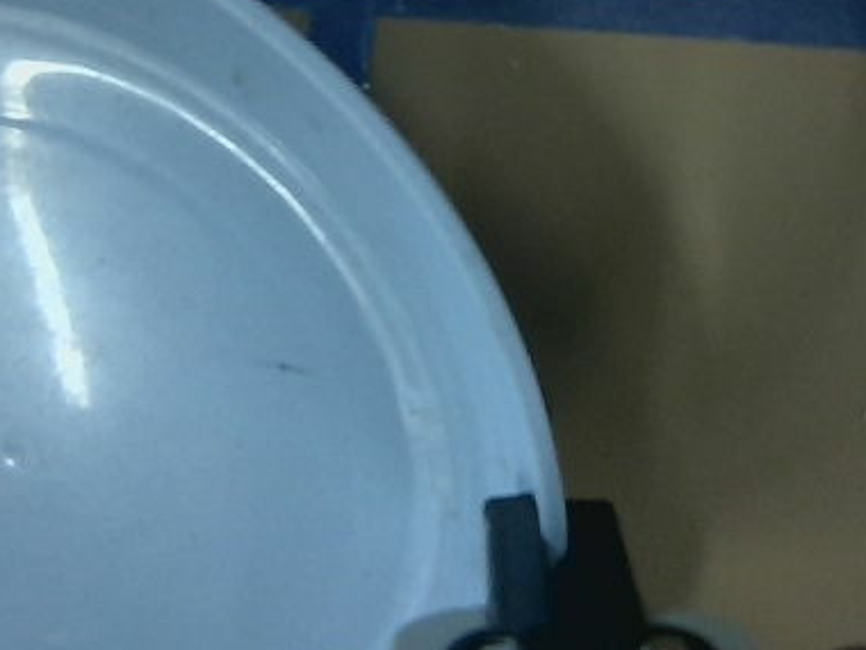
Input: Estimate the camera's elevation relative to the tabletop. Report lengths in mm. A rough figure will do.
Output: 144mm
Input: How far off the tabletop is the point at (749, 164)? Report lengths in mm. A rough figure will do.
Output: 0mm
